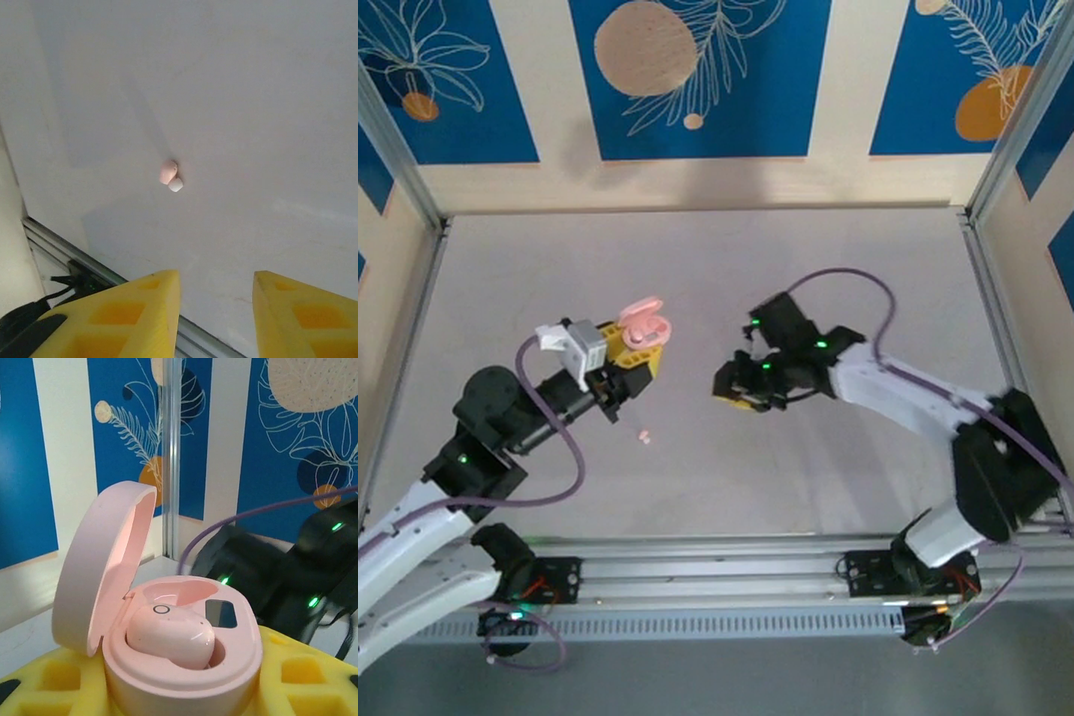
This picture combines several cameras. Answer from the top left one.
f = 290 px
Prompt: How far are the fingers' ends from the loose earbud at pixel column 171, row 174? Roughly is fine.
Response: The gap is 16 centimeters.

